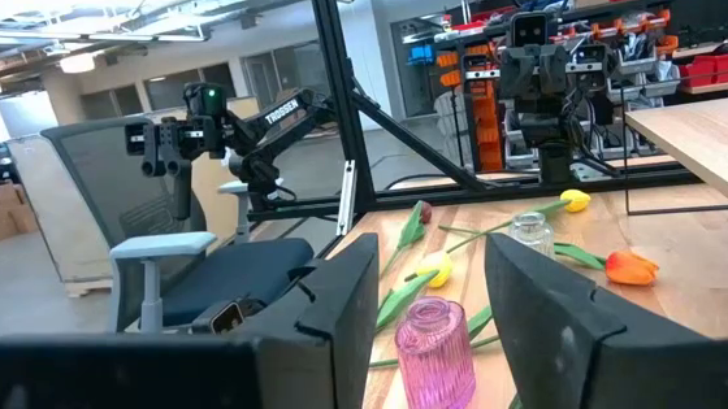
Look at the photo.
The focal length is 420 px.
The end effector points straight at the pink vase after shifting 0.8 inches to the right and 6.2 inches down.
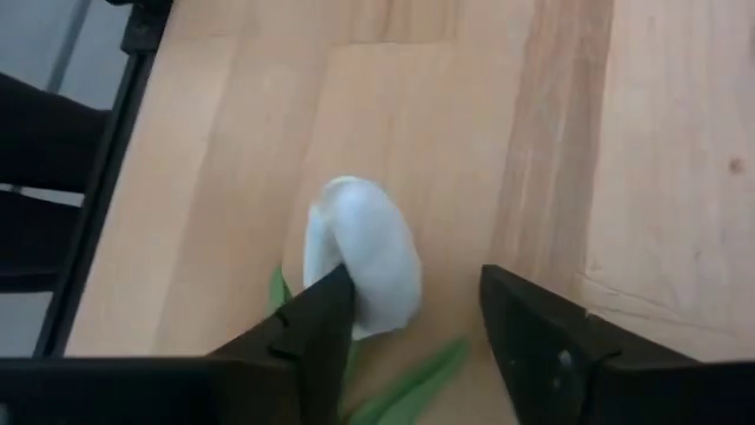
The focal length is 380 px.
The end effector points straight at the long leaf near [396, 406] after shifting 0.2 inches to the left and 1.5 inches down.
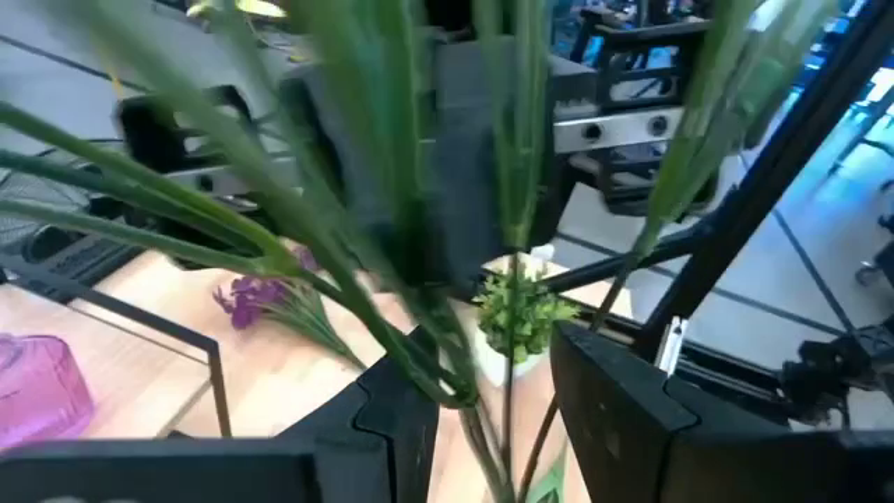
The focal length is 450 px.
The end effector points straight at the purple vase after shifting 10.0 inches to the left and 4.8 inches down.
